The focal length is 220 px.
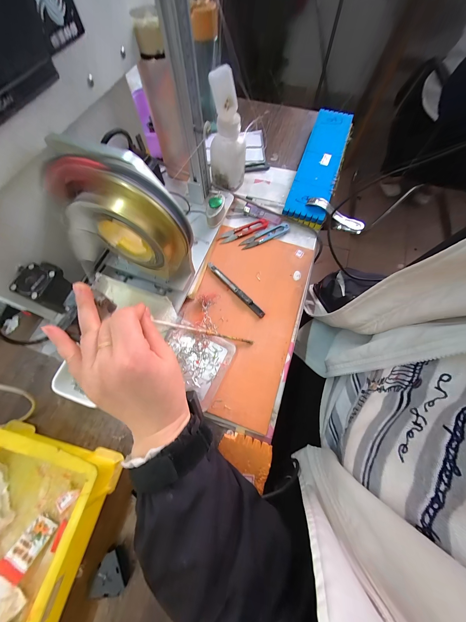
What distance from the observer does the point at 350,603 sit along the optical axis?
0.123m

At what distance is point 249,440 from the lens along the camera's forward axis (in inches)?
11.14

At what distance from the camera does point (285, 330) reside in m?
0.345

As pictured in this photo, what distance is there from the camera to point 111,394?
0.589ft

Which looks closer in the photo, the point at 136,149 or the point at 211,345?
the point at 211,345

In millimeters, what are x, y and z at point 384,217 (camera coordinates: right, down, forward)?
(789, -485, 1129)

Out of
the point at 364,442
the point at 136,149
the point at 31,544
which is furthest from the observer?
the point at 136,149

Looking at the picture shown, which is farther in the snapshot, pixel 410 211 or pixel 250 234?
pixel 410 211

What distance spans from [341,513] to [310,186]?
0.499 m

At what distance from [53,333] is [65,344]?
0.014 meters

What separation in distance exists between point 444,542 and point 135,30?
0.566m

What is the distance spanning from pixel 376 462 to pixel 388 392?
6.5 cm

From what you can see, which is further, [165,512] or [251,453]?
[251,453]

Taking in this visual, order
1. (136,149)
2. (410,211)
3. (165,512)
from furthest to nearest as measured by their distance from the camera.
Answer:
(410,211)
(136,149)
(165,512)

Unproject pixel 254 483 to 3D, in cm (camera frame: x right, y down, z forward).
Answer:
(2.7, 21.1, 26.5)

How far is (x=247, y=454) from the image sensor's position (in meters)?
0.274

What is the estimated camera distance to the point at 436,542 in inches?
5.15

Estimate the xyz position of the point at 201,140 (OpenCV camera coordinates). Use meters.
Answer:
(-0.048, -0.258, 0.327)

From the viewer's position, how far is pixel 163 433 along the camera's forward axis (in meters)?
0.198

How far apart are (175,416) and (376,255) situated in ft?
4.755

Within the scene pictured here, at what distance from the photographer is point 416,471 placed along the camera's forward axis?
0.159m

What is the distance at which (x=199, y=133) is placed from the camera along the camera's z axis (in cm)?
31.9

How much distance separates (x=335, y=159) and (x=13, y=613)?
0.824 metres
